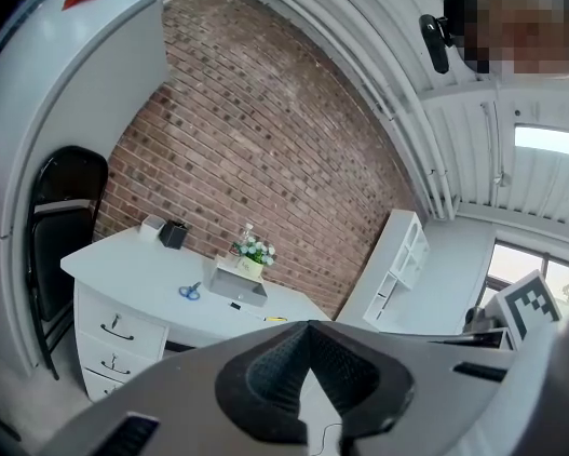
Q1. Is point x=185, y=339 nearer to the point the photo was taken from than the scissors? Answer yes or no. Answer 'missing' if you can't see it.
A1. Yes

